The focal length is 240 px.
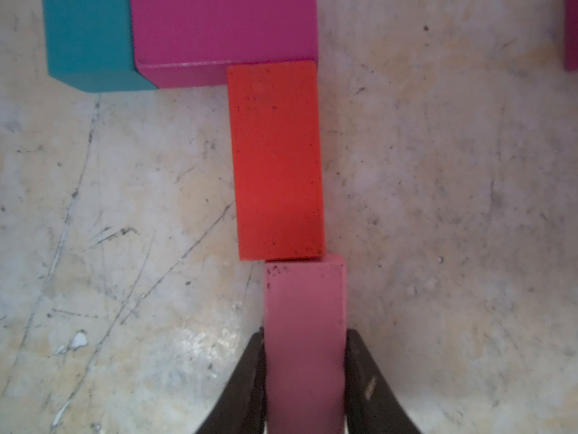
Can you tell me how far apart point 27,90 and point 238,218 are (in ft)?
0.326

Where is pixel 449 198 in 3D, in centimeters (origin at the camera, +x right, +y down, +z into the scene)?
(6.3, -0.7, 9.2)

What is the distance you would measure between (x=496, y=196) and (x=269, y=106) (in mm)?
92

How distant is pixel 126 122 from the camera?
9.9 cm

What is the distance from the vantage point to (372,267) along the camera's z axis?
0.096 meters

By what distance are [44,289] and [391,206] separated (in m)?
0.144

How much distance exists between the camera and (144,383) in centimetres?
10.5

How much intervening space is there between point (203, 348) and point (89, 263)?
0.056m

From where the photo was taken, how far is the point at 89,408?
0.107 meters

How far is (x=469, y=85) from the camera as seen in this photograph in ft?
0.291

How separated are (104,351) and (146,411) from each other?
0.095 ft

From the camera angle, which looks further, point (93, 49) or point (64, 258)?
point (64, 258)

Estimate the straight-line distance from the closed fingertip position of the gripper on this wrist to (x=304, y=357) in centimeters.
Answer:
1.3

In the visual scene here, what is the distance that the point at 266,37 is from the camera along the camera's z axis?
7.9 centimetres

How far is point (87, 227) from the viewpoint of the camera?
0.102m

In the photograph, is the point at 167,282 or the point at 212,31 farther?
the point at 167,282

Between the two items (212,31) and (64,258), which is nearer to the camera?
(212,31)

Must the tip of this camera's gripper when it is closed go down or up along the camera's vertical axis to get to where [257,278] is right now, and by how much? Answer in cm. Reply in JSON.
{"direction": "up", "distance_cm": 2.7}

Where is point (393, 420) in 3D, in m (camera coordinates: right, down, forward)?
(0.025, 0.045, 0.057)

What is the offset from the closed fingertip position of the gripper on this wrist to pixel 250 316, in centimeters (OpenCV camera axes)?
(-2.1, -1.2, 0.5)

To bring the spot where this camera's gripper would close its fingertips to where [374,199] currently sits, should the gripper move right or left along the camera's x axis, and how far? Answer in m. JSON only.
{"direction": "right", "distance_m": 0.028}

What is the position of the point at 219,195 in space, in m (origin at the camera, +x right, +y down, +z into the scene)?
(-0.027, -0.008, 0.098)

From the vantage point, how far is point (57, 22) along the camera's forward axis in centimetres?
8.3

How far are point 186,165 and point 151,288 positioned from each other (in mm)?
49

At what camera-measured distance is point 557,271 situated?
0.091m
